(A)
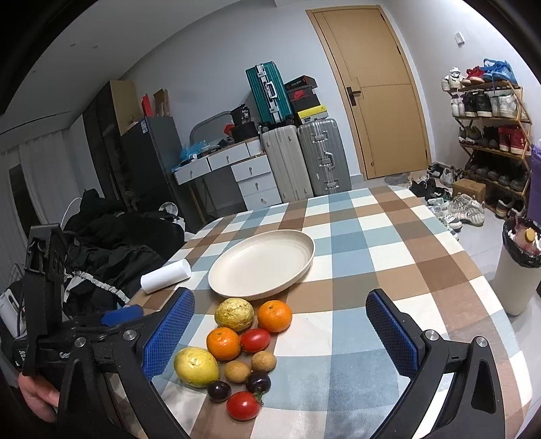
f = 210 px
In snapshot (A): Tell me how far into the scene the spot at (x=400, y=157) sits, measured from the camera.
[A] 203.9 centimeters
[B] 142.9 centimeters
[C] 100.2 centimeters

[A]

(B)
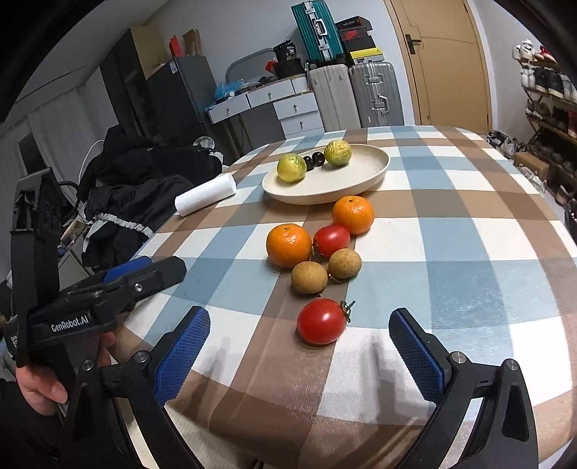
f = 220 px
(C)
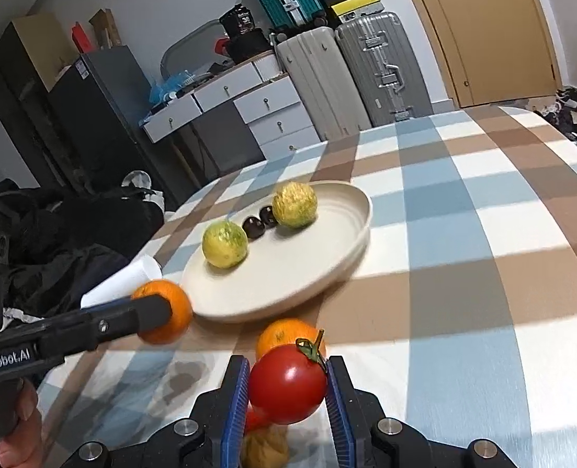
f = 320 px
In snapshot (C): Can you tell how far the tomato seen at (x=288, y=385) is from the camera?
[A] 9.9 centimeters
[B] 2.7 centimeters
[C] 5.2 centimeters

[A]

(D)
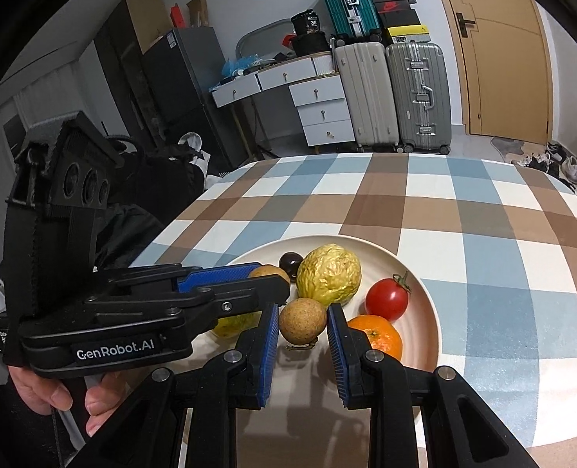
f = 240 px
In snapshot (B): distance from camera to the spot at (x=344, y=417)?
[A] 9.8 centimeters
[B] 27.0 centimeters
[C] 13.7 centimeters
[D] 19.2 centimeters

[A]

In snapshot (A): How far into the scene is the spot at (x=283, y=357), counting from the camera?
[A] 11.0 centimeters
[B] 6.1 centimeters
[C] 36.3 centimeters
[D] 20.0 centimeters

[D]

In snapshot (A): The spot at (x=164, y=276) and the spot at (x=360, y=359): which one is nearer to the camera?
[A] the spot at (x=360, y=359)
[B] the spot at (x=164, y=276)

[A]

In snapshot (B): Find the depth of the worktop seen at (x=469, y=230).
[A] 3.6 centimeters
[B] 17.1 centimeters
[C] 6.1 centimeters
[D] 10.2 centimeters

[B]

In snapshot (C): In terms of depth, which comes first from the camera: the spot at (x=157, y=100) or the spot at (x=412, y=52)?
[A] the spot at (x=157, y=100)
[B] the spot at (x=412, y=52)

[B]

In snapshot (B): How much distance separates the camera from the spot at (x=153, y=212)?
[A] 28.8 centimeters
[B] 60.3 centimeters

[B]

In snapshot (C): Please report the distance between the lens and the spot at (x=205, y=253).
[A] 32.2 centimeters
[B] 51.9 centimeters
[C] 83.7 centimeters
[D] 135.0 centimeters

[A]

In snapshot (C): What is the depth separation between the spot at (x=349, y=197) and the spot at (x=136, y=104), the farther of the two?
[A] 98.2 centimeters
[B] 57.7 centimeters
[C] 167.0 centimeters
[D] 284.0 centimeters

[C]

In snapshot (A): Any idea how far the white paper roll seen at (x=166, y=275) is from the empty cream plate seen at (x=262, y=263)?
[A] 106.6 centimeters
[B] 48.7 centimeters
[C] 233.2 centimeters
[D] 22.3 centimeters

[D]

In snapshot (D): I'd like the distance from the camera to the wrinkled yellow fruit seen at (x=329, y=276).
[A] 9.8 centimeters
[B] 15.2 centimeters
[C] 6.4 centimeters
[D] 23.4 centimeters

[B]

